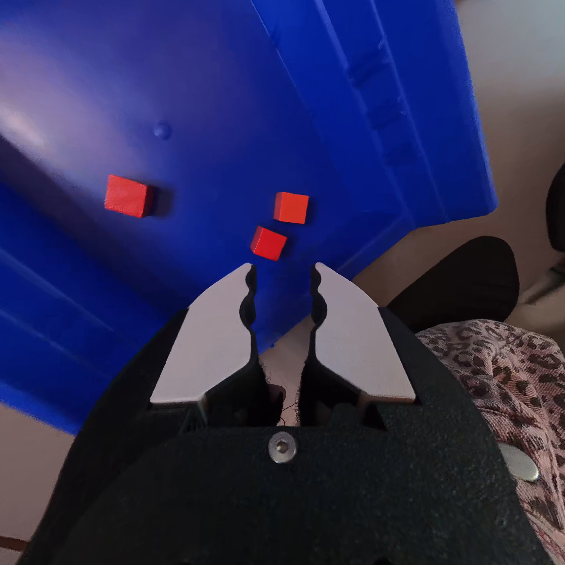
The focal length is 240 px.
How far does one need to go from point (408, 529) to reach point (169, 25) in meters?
0.232

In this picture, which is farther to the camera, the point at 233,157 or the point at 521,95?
the point at 521,95

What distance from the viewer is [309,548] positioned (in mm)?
38

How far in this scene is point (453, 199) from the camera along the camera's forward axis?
132 mm

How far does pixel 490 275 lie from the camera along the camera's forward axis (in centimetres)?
26.5

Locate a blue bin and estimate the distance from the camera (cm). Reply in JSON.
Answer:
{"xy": [336, 101], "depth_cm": 14.7}

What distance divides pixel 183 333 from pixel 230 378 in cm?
2.7

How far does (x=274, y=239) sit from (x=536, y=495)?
21.8 centimetres

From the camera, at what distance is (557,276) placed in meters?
0.317

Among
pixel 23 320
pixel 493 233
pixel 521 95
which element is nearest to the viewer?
pixel 23 320

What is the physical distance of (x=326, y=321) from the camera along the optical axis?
0.284ft

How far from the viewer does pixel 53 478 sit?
212 millimetres

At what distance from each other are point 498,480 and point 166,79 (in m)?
0.223

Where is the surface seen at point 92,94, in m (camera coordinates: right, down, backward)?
(-0.111, -0.110, -0.139)

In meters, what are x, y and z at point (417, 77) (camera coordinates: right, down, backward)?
(0.059, -0.090, -0.104)

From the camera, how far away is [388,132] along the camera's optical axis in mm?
134

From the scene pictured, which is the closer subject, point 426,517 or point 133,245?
point 426,517

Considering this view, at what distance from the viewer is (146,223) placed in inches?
6.59
